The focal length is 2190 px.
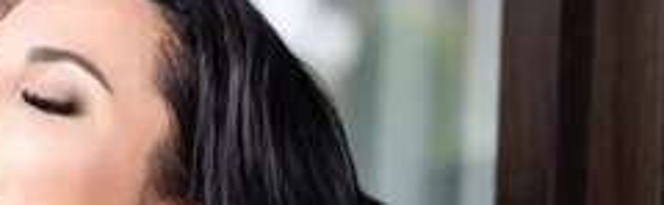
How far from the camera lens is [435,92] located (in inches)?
90.8

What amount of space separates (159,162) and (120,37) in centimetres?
8

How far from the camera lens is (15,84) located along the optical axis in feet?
4.31

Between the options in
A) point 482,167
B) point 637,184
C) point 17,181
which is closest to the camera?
point 17,181

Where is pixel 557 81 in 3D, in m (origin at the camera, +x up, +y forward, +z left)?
(0.02, 1.91, -0.20)

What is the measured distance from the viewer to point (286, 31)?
8.16ft

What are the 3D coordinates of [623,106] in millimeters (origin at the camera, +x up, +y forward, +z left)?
(-4, 1884, -250)

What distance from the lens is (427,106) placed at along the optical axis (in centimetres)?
232

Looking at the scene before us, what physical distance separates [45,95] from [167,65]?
86 mm

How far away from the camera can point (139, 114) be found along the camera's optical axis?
4.36 ft

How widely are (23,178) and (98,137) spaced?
0.19ft

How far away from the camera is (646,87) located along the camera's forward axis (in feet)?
6.10

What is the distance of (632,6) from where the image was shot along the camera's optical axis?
1879 millimetres

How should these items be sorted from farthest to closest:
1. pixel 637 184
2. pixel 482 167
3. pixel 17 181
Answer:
pixel 482 167
pixel 637 184
pixel 17 181

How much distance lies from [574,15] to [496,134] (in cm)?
18

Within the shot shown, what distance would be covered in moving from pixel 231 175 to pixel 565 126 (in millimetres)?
629

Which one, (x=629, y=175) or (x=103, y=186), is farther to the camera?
(x=629, y=175)

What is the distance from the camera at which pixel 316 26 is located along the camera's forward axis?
2460mm

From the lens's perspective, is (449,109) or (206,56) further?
(449,109)

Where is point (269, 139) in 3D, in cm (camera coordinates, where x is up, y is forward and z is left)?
(-2, 136, 4)

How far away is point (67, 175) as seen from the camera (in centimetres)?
129

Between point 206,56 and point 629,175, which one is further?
point 629,175

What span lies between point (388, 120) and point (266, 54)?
3.22 ft
